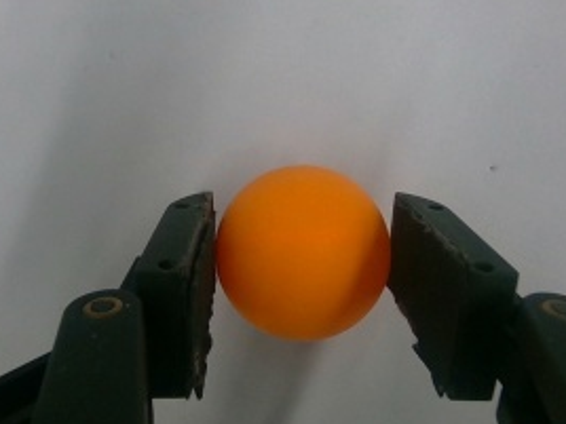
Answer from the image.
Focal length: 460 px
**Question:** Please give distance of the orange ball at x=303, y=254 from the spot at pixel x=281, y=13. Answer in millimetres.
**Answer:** Around 87 mm

